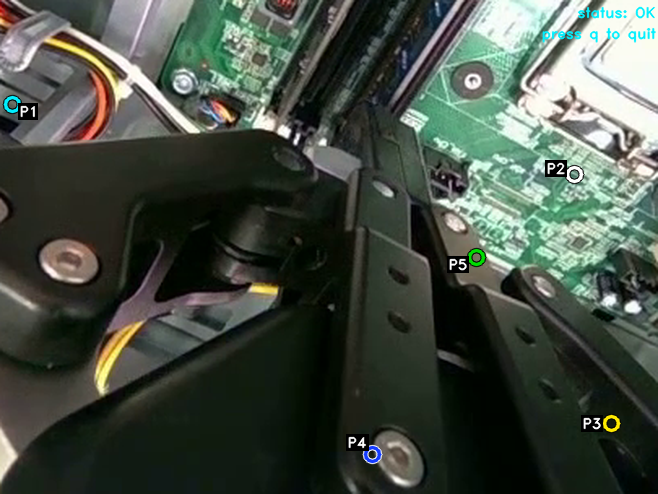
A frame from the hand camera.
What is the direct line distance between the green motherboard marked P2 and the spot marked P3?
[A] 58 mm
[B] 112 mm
B

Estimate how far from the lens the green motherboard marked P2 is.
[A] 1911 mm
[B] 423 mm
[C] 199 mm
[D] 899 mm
C

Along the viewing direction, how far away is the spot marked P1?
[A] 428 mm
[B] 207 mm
B

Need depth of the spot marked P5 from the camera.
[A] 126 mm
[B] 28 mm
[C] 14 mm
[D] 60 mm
A

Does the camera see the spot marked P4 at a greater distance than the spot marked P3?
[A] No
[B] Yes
A

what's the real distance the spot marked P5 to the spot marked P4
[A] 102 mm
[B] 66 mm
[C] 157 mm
B

